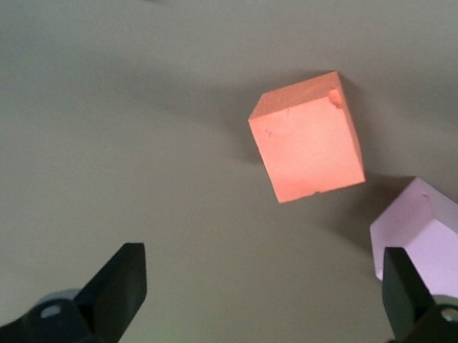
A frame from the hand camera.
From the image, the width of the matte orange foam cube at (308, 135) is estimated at 6.2 centimetres.
